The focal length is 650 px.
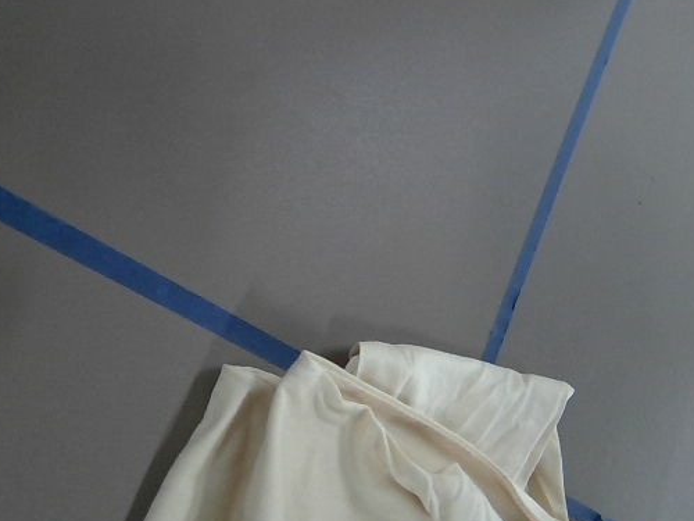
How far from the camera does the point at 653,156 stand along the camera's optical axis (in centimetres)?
40.6

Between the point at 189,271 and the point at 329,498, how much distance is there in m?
0.11

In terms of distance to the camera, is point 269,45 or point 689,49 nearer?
point 269,45

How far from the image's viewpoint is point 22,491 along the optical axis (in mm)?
209

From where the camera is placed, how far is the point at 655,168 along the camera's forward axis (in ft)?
1.34

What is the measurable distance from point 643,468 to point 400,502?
212 mm

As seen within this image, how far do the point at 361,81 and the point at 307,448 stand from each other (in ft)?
0.51

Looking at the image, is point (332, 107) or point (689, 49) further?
point (689, 49)

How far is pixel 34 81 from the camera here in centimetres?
21.1

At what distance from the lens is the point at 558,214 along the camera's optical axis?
358 mm

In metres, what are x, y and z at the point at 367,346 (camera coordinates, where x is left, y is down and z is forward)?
(-0.008, 0.036, 0.273)

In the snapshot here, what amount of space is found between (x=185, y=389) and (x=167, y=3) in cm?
14.2

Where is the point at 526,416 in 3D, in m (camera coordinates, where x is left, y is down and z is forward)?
(-0.090, 0.078, 0.323)

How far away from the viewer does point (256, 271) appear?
256mm

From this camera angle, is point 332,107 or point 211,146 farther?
point 332,107

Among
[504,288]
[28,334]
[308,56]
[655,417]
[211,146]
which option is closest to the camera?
[28,334]

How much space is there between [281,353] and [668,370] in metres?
0.28

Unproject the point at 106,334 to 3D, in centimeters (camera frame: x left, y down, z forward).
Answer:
(8.4, 2.6, 22.3)

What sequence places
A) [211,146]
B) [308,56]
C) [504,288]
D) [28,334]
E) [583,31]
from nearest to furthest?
[28,334], [211,146], [308,56], [504,288], [583,31]

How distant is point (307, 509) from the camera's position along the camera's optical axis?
0.25 m

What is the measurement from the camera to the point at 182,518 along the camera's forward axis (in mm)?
229

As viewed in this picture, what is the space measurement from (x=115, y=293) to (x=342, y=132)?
11.6cm

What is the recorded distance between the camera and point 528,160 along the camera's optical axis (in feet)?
1.13
